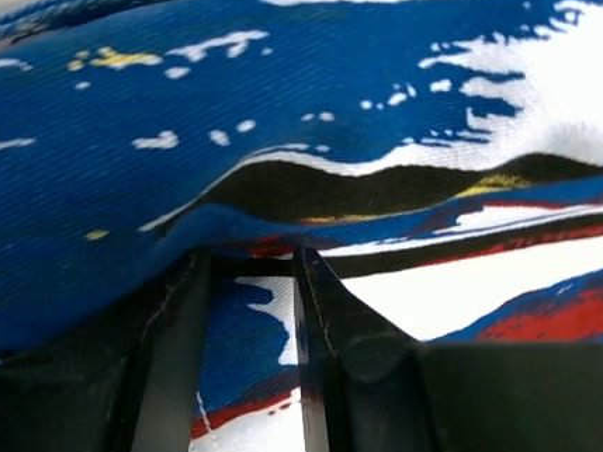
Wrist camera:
What's the camera's distance to the trousers at (391, 68), in millimetres? Format: JSON
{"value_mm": 124}
Is the surface at (173, 31) less than 140 mm from the camera? Format: JSON
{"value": true}
The surface at (179, 221) closer than 220 mm to the lens? Format: JSON
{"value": true}
Using depth, how far is the trousers at (391, 68) from the surface at (207, 66), in millimetres? Format: JSON
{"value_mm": 43}
What's the depth to the surface at (314, 89), in millimetres? Format: JSON
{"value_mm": 116}
